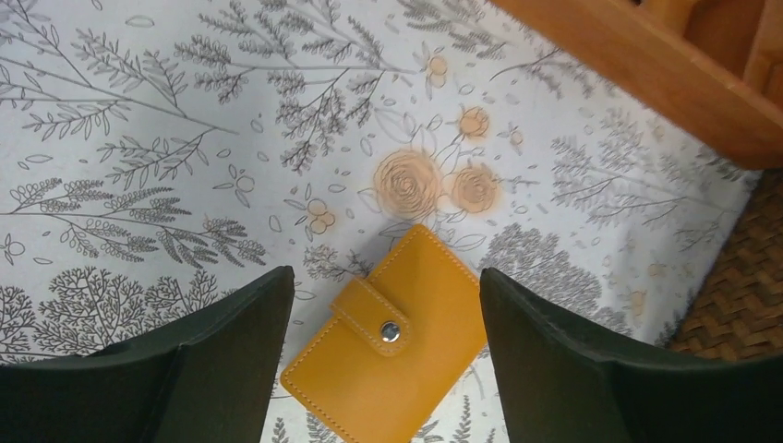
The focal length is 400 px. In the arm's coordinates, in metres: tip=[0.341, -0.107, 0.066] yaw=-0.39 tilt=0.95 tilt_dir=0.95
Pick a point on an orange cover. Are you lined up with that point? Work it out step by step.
Orange cover: pixel (370, 383)
Spot straight below the gripper: (352, 265)
Gap right in the image: about 0.006 m
Gap up in the image: about -0.056 m
Image right, in the arm's axes = (cos(yaw), sin(yaw)) = (cos(-0.39), sin(-0.39)) = (0.925, -0.380)
Image up, in the arm's axes = (-sin(yaw), cos(yaw)) = (0.380, 0.925)
Move = gap right * image right + gap up * image up = 0.006 * (0.925, -0.380) + (-0.056) * (0.380, 0.925) = (-0.016, -0.054) m
Goal = tip + move = (0.341, -0.107) + (-0.016, -0.054) = (0.325, -0.161) m
Length of the move = sqrt((-0.016)^2 + (-0.054)^2) = 0.056 m
Lined up (within 0.02 m)? 0.056 >= 0.02, so no
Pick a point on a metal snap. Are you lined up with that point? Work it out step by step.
Metal snap: pixel (390, 329)
Spot straight below the gripper: (352, 265)
Gap right in the image: about 0.014 m
Gap up in the image: about -0.030 m
Image right, in the arm's axes = (cos(yaw), sin(yaw)) = (cos(-0.39), sin(-0.39)) = (0.925, -0.380)
Image up, in the arm's axes = (-sin(yaw), cos(yaw)) = (0.380, 0.925)
Move = gap right * image right + gap up * image up = 0.014 * (0.925, -0.380) + (-0.030) * (0.380, 0.925) = (0.002, -0.033) m
Goal = tip + move = (0.341, -0.107) + (0.002, -0.033) = (0.343, -0.140) m
Length of the move = sqrt(0.002^2 + (-0.033)^2) = 0.033 m
Lined up (within 0.02 m)? 0.033 >= 0.02, so no
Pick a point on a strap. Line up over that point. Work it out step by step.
Strap: pixel (363, 308)
Spot straight below the gripper: (352, 265)
Gap right in the image: about 0.002 m
Gap up in the image: about -0.020 m
Image right, in the arm's axes = (cos(yaw), sin(yaw)) = (cos(-0.39), sin(-0.39)) = (0.925, -0.380)
Image up, in the arm's axes = (-sin(yaw), cos(yaw)) = (0.380, 0.925)
Move = gap right * image right + gap up * image up = 0.002 * (0.925, -0.380) + (-0.020) * (0.380, 0.925) = (-0.006, -0.019) m
Goal = tip + move = (0.341, -0.107) + (-0.006, -0.019) = (0.335, -0.126) m
Length of the move = sqrt((-0.006)^2 + (-0.019)^2) = 0.01992 m
Lined up before the move (within 0.02 m)? 0.01992 < 0.02, so yes
